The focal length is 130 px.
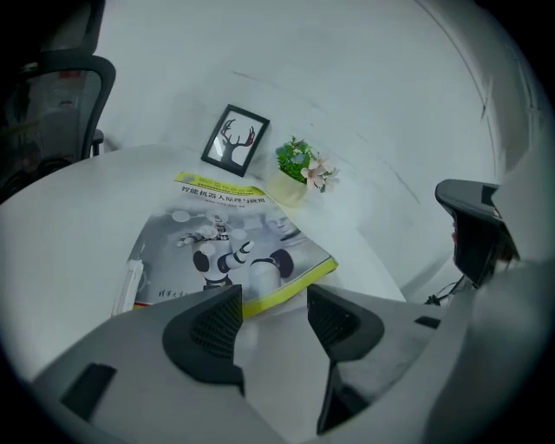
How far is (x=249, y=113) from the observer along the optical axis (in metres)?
0.345

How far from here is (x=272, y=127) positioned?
0.376 m

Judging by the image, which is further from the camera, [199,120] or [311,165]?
[199,120]

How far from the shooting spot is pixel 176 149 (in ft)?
1.217

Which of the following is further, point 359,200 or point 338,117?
point 359,200

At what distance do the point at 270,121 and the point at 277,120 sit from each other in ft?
0.084

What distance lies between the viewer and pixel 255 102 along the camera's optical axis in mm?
334

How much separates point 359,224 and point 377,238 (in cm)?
17.7

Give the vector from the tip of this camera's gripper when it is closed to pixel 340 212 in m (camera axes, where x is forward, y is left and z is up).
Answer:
(0.420, -0.265, 0.093)

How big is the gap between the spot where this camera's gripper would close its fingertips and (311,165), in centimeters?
25.7

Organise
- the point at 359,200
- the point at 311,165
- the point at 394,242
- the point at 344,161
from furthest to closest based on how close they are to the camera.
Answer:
the point at 394,242 → the point at 359,200 → the point at 344,161 → the point at 311,165

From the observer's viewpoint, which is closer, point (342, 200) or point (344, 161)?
point (344, 161)

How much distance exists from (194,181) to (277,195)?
0.225 m

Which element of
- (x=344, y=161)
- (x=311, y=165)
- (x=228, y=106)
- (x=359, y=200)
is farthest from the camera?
(x=359, y=200)

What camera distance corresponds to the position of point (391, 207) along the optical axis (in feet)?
1.671

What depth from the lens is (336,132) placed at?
377 mm

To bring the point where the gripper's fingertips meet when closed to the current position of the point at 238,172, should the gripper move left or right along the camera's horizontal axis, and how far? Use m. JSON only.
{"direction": "left", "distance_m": 0.131}

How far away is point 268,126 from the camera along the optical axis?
1.228 ft

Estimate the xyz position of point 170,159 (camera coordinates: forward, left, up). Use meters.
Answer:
(0.301, 0.313, 0.186)

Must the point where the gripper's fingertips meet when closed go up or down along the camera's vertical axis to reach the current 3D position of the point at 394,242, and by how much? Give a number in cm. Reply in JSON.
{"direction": "down", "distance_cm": 6.6}

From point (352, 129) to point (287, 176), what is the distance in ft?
1.024

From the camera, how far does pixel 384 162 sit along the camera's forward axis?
41.4 cm

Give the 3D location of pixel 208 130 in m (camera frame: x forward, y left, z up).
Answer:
(0.370, 0.237, 0.319)

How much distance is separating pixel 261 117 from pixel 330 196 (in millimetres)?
380

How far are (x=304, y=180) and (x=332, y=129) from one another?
236 millimetres

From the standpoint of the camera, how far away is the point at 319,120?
1.181ft

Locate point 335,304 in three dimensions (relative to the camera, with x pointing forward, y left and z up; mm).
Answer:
(61, -32, -45)
